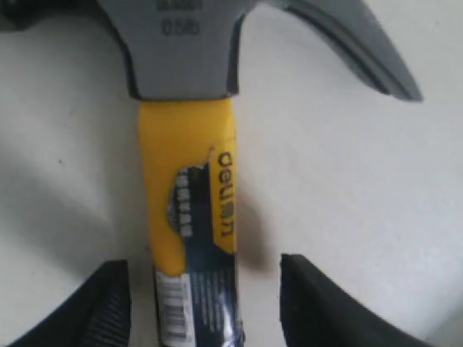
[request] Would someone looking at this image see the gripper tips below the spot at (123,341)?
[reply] no
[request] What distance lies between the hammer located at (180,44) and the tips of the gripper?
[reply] approximately 0.07 metres
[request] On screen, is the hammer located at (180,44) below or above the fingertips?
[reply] above
